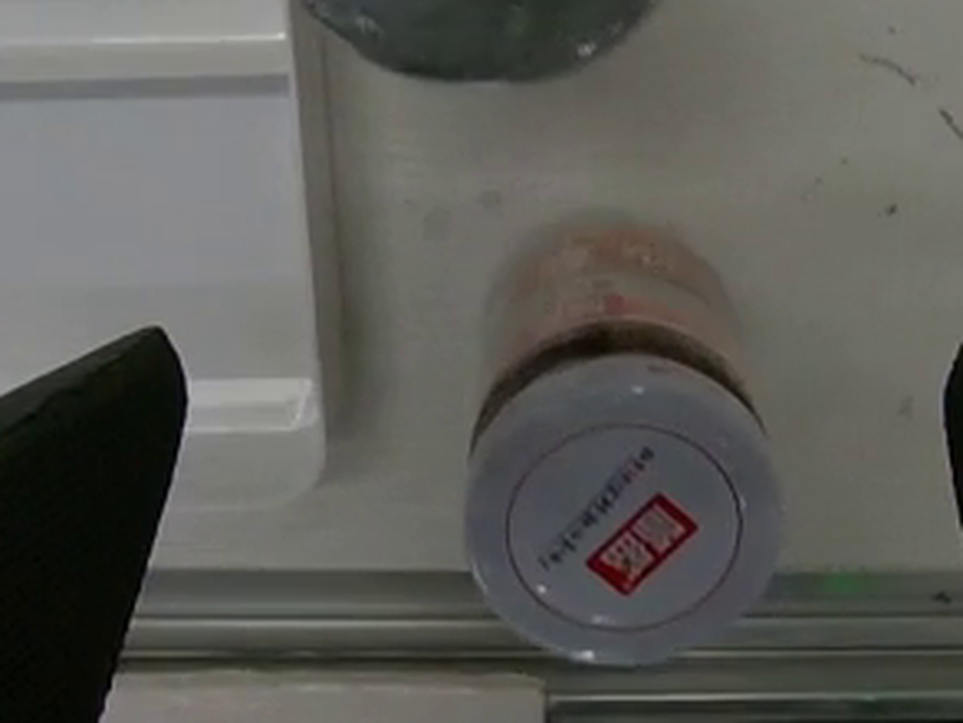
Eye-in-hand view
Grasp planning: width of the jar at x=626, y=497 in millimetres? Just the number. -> 55
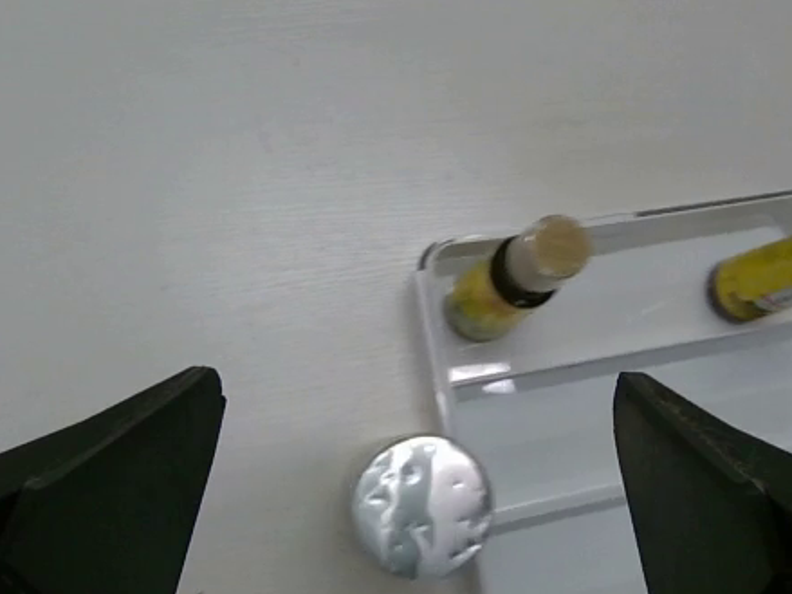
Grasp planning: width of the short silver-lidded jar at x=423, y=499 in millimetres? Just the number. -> 56
